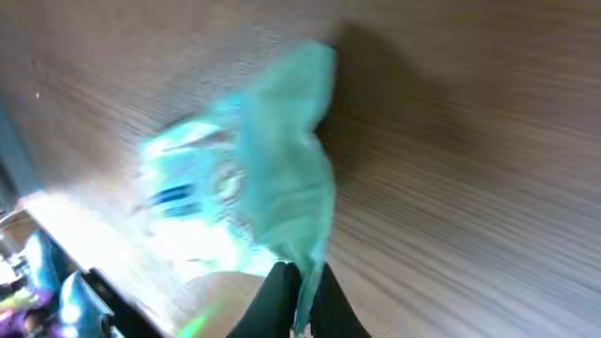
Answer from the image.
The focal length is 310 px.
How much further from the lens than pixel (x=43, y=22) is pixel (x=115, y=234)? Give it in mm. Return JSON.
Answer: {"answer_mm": 109}
